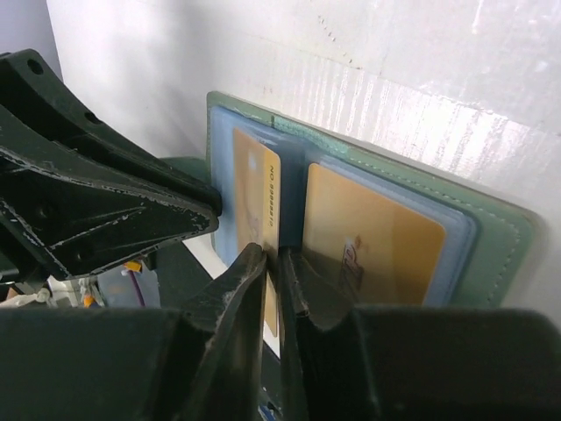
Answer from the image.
> What's the z-distance of the surface at [40, 105] from the camera?
approximately 16.1cm
> What's the z-distance of the surface at [320, 24] from the camera?
approximately 11.7cm
> What's the z-distance of the surface at [544, 303] from the camera?
approximately 8.6cm
> What's the z-distance of the surface at [542, 81] from the camera?
approximately 7.5cm
> What's the z-distance of the surface at [167, 189] from the camera?
approximately 17.5cm
